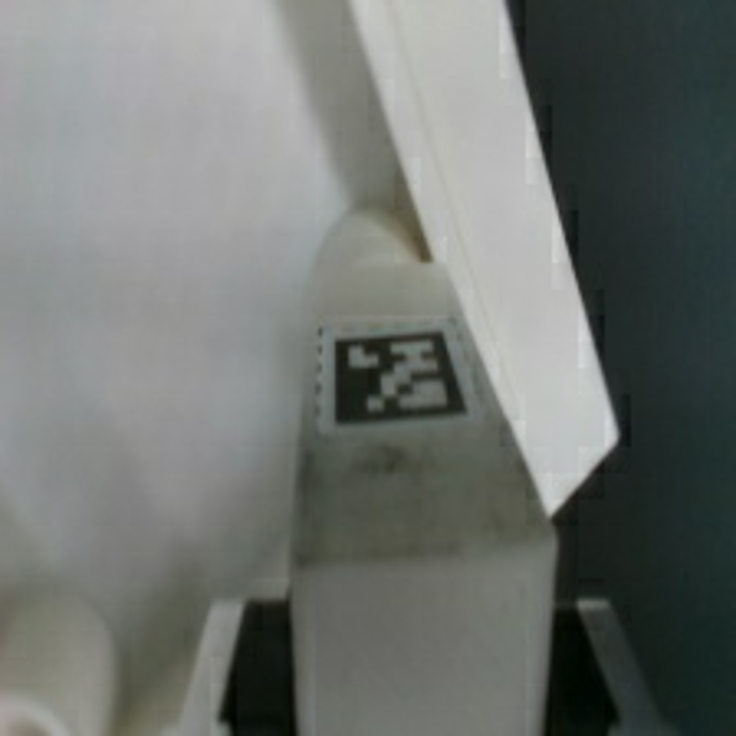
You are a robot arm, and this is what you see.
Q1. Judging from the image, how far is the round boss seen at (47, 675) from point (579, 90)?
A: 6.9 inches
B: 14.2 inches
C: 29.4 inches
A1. A: 6.9 inches

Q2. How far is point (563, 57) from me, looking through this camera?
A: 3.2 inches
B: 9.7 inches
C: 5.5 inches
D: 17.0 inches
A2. C: 5.5 inches

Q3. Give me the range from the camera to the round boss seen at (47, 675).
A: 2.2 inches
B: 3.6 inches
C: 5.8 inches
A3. C: 5.8 inches

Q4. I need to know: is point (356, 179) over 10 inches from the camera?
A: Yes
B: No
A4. B: No

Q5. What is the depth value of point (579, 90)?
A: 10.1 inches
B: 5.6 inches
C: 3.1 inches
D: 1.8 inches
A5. B: 5.6 inches

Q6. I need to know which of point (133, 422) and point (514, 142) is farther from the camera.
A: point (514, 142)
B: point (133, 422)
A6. B: point (133, 422)

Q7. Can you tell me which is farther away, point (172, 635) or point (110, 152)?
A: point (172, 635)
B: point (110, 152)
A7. A: point (172, 635)

